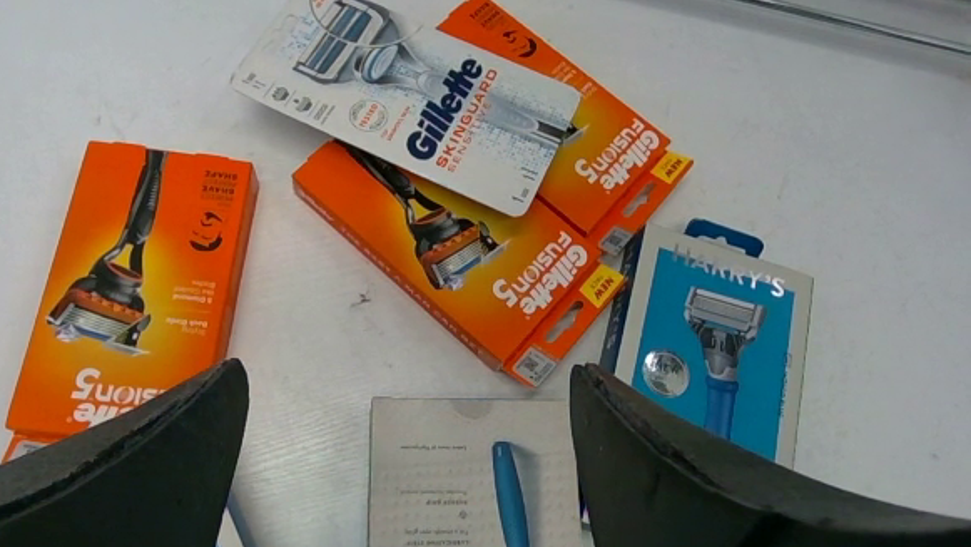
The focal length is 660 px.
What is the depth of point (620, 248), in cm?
41.6
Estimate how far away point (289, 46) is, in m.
0.416
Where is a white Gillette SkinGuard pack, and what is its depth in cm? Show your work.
Location: (430, 102)
Edges: (266, 30), (552, 156)
Size in pixels = sqrt((552 - 266)**2 + (156 - 30)**2) = 313 px
Real size ~ 19.9 cm
Depth = focal length * real size / size in pixels = 660 * 19.9 / 313 = 42.0 cm
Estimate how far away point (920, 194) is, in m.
0.487
